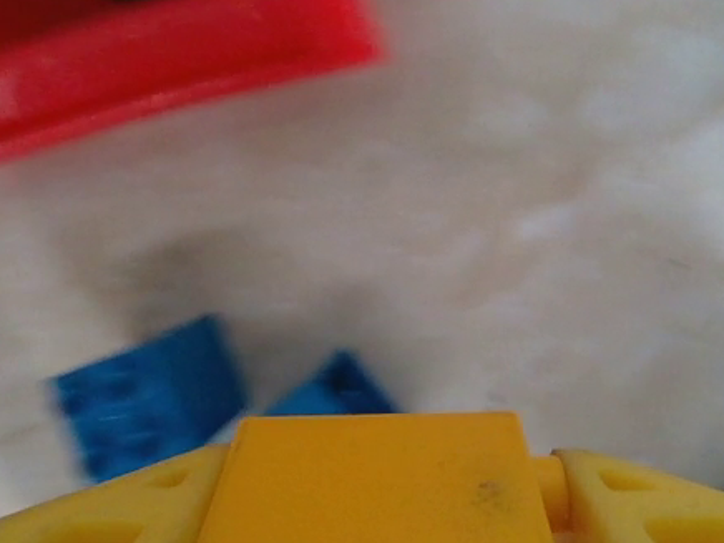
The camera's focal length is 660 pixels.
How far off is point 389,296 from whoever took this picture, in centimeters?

18.8 centimeters.

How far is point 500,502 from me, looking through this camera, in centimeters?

7.3 centimeters.

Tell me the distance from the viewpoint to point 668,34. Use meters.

0.160 meters.

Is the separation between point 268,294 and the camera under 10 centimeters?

Nope.

